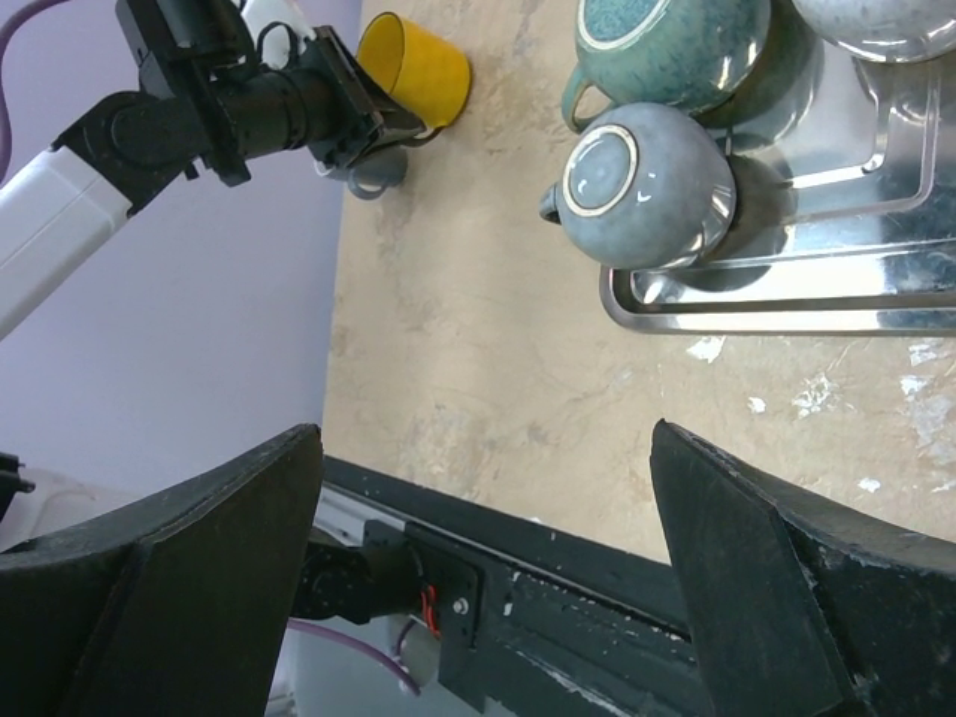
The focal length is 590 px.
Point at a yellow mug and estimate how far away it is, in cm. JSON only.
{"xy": [416, 66], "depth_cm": 53.3}
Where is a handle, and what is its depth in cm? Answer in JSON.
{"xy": [578, 82], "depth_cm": 38.0}
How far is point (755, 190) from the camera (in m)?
0.354
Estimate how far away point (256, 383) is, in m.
0.757
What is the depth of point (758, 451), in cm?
33.9
